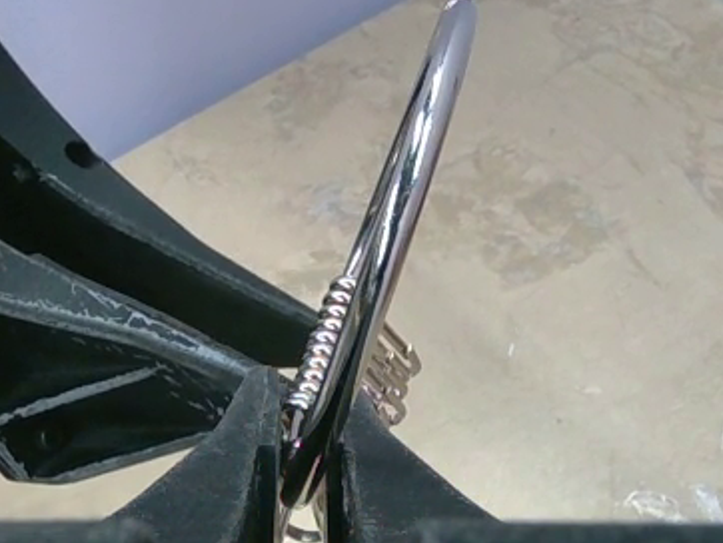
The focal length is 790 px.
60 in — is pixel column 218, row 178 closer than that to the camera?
Yes.
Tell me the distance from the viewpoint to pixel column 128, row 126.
75.6 cm.
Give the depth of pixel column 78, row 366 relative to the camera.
17.6 cm.
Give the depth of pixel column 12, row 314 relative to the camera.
15.9 cm.
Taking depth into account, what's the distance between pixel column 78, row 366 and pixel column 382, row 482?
11.0 cm.
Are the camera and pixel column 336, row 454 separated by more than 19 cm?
No.
